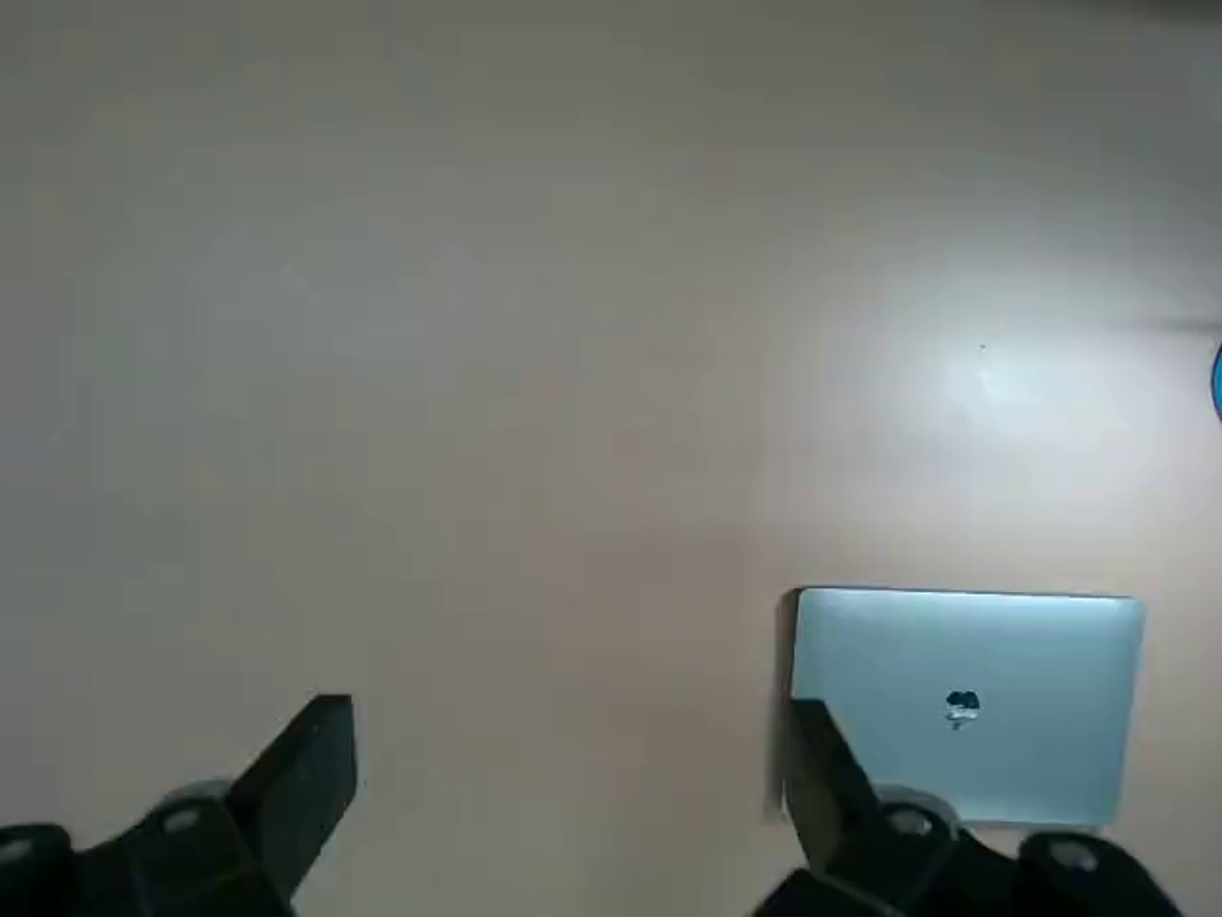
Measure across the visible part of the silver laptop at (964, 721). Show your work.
True size: about 20.5 cm
Endpoints: (961, 816), (969, 592)
Apparent size = sqrt((969 - 961)^2 + (816 - 592)^2) = 224 px
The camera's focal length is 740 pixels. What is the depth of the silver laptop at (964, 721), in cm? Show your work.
Depth = focal length * true size / apparent size = 740 * 20.5 / 224 = 67.7 cm
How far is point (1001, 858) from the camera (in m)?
0.10
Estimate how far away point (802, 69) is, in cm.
58.8
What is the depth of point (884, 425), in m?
0.62
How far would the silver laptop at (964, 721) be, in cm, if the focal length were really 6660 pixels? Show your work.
Depth = focal length * true size / apparent size = 6660 * 20.5 / 224 = 609.5 cm
